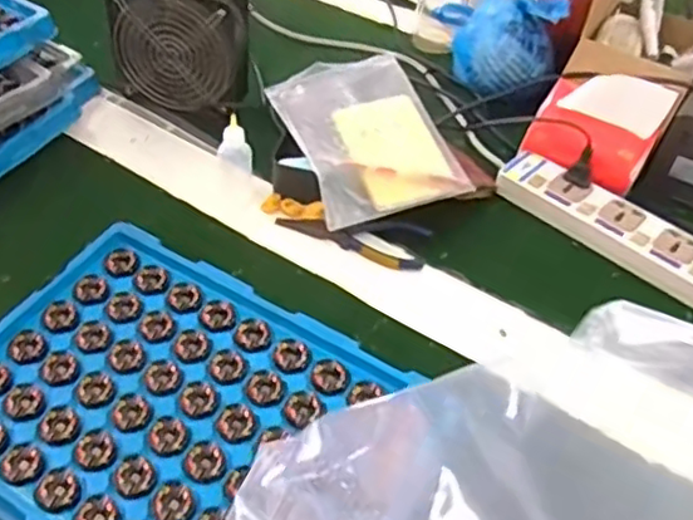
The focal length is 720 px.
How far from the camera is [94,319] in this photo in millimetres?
614

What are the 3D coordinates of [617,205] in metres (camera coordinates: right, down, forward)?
(0.265, -0.054, 0.746)

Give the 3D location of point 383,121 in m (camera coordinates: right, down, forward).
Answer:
(0.035, -0.137, 0.723)

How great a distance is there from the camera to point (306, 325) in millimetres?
633

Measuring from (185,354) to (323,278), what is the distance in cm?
14.8

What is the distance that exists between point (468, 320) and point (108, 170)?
40.6 centimetres

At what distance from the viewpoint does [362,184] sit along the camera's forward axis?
2.256 ft

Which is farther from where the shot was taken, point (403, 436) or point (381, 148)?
point (381, 148)

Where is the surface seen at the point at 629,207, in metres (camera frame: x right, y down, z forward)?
(0.276, -0.051, 0.743)

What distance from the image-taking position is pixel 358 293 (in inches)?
26.08

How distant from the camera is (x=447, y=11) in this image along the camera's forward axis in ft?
3.062

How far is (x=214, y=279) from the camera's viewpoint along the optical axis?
26.00 inches

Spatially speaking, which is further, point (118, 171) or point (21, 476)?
point (118, 171)

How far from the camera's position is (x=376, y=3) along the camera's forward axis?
103.2 cm

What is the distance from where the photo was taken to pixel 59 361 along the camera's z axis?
582 millimetres

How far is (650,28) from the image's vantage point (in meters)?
0.889

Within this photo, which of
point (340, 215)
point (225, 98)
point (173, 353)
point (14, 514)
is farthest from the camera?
point (225, 98)

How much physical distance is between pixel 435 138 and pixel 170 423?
37.0 centimetres

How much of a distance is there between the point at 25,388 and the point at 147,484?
0.135 m

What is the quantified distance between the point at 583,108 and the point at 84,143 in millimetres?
533

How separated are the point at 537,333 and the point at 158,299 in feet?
1.123

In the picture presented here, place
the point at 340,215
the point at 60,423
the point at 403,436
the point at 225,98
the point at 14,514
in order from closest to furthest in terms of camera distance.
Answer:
the point at 403,436 < the point at 14,514 < the point at 60,423 < the point at 340,215 < the point at 225,98
